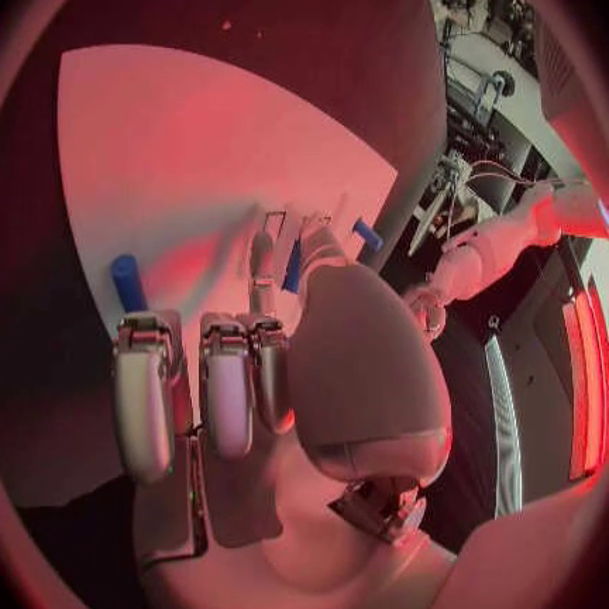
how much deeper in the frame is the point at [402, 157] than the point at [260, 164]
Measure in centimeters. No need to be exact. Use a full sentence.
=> The extra depth of the point at [402, 157] over the point at [260, 164] is 16 cm.
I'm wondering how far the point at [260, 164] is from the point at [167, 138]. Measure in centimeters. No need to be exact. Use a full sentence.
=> The point at [260, 164] lies at a distance from the point at [167, 138] of about 6 cm.
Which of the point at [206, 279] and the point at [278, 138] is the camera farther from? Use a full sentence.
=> Of the point at [206, 279] and the point at [278, 138], the one sitting further away is the point at [206, 279].
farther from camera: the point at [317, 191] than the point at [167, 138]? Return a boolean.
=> True
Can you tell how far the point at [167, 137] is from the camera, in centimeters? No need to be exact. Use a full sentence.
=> The z-distance from the camera to the point at [167, 137] is 6 cm.
